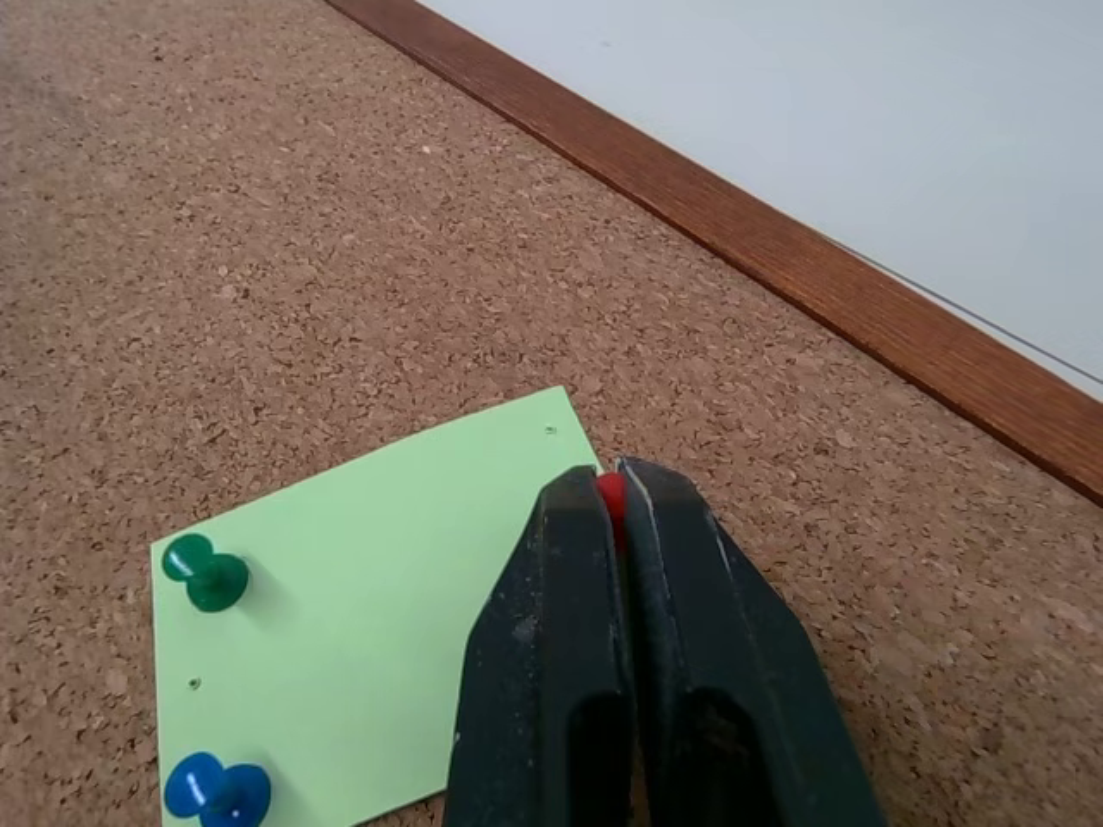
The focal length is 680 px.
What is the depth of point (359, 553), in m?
0.103
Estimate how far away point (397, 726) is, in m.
0.089
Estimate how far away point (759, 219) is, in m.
0.139
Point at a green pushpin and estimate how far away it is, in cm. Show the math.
Location: (209, 572)
Edges: (165, 551), (240, 596)
Size in pixels = √((240 − 165)² + (596 − 551)²) = 87 px
Physical size ≈ 1.3 cm
Distance = focal length × physical size / size in pixels = 680 × 1.3 / 87 = 10.2 cm
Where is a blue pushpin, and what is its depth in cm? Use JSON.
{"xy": [216, 793], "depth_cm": 8.1}
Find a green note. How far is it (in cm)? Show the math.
Location: (371, 603)
Edges: (314, 478), (439, 792)
Size in pixels = √((439 − 314)² + (792 − 478)²) = 338 px
Physical size ≈ 5.1 cm
Distance = focal length × physical size / size in pixels = 680 × 5.1 / 338 = 10.3 cm
